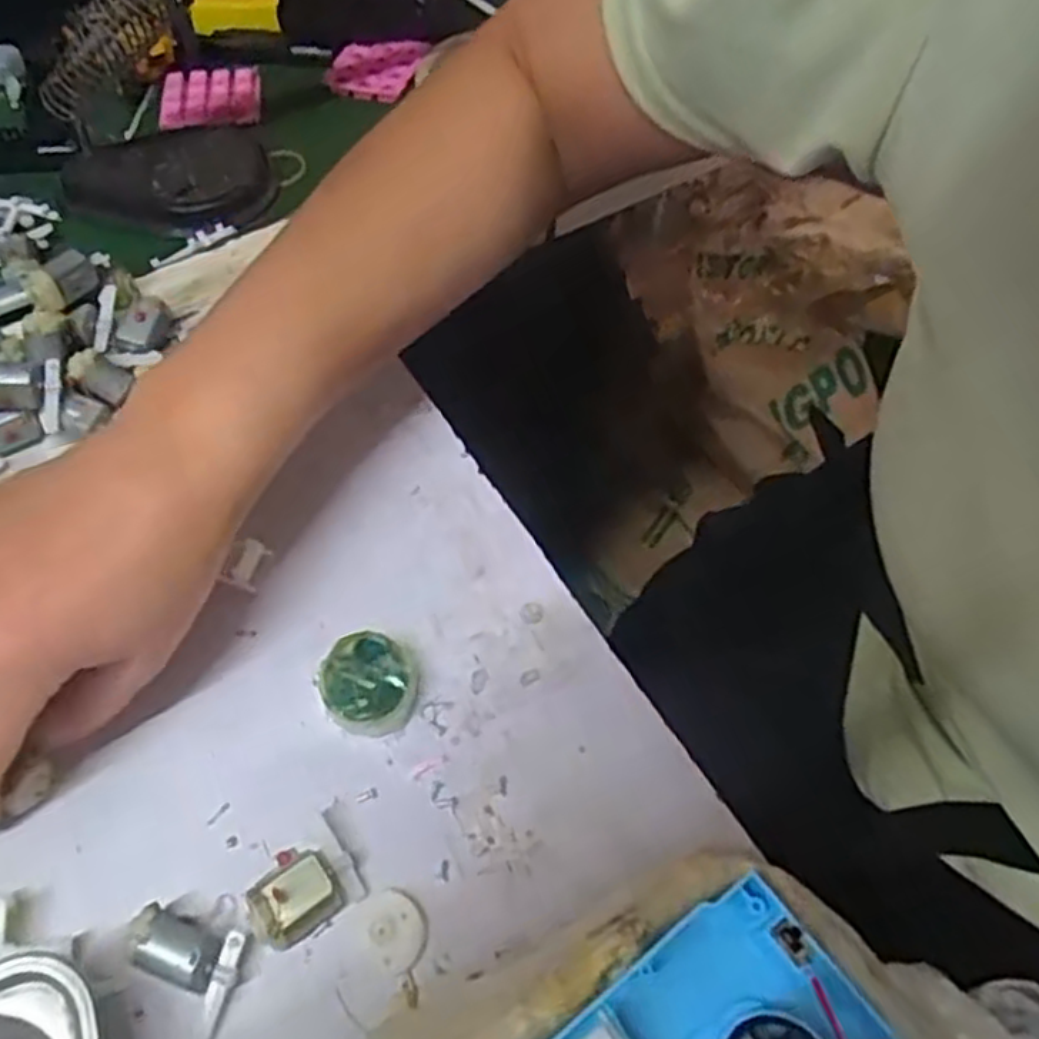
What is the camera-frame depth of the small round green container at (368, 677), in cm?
31.6
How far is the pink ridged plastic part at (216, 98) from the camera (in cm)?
53.2
